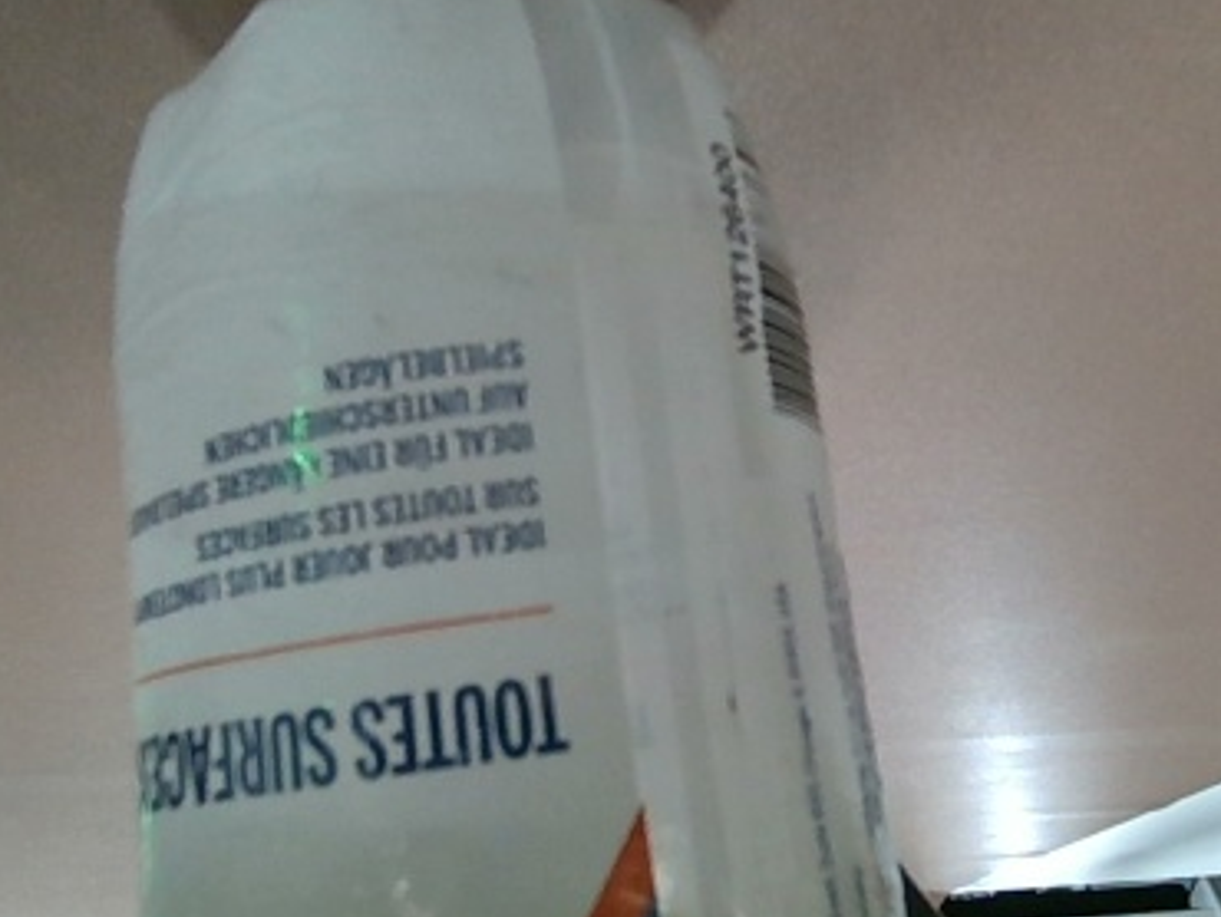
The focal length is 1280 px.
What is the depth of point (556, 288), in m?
0.109
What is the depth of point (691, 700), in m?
0.105
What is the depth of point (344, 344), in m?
0.107
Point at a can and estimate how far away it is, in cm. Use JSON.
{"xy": [473, 638], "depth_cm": 10.2}
